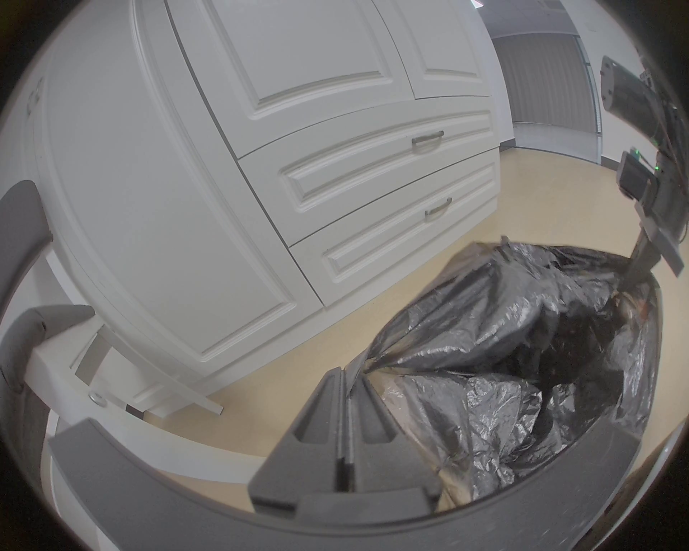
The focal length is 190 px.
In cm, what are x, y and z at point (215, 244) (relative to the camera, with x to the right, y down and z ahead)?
(-23.0, -5.6, 29.0)

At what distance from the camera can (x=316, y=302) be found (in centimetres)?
44.1

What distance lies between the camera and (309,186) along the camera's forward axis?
0.314 m

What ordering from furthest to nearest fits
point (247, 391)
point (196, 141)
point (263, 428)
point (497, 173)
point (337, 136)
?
point (497, 173) → point (247, 391) → point (263, 428) → point (337, 136) → point (196, 141)

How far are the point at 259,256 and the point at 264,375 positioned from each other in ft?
1.123

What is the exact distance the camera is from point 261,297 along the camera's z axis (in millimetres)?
374

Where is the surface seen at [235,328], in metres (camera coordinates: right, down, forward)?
(-0.249, 0.119, 0.380)

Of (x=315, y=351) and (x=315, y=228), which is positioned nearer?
(x=315, y=228)

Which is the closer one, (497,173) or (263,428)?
(263,428)

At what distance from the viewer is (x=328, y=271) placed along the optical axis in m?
0.415

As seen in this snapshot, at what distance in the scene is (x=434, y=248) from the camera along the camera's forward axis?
21.46 inches

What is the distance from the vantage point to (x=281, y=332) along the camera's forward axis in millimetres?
437

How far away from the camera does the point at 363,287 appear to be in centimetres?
48.9

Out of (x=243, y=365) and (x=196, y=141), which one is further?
(x=243, y=365)

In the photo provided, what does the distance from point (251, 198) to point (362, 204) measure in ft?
0.715

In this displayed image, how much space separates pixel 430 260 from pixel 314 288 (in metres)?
0.378

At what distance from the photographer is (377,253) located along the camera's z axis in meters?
0.453

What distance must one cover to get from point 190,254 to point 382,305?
46.2cm

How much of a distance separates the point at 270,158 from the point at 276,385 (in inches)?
19.89

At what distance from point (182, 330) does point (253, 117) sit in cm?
44.5

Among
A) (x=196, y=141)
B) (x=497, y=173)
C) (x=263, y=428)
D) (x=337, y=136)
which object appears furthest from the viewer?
(x=497, y=173)

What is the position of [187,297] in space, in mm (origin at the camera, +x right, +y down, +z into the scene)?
(-314, 43, 304)

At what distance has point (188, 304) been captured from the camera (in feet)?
1.015
